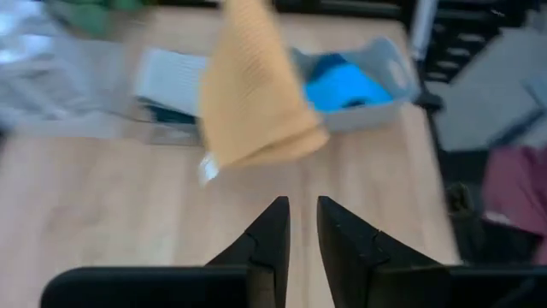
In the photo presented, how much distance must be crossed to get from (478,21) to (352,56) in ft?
1.103

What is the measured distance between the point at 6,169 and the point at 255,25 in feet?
1.536

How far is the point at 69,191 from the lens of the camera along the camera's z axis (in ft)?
1.362

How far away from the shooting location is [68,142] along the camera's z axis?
0.447m

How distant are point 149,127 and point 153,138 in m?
0.024

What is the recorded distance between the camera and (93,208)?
0.408 metres

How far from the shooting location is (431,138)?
19.48 inches

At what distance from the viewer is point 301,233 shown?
1.355ft

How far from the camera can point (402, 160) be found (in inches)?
18.64

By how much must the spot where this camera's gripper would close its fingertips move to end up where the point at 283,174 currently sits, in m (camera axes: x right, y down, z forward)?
(0.002, 0.011, 0.339)

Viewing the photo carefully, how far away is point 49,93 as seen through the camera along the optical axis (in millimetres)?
385

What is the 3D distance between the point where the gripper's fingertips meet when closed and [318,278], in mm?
321

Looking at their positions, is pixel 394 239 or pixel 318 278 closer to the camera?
pixel 394 239

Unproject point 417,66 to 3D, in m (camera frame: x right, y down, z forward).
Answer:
(0.291, -0.185, 0.564)

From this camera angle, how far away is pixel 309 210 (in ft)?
1.402

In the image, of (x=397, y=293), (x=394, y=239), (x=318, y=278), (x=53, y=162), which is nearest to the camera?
(x=397, y=293)

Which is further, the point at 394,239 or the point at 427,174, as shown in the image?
the point at 427,174

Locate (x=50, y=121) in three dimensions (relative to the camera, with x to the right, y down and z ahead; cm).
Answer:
(-35.3, -5.6, 43.0)

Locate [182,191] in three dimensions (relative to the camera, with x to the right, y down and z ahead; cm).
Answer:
(-14.4, 5.3, 42.7)

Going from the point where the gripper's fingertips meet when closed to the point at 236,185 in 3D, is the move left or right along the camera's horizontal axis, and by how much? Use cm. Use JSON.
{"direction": "left", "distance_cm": 7.2}

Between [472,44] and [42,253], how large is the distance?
93.6 centimetres

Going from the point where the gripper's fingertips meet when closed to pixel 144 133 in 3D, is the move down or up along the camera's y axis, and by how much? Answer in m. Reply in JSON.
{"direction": "up", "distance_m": 0.057}

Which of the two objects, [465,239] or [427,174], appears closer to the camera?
[465,239]

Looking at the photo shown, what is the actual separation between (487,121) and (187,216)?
2.343ft

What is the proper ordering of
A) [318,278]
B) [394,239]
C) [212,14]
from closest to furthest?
[394,239] < [318,278] < [212,14]

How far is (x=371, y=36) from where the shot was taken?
1.938 ft

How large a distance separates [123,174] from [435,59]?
752 mm
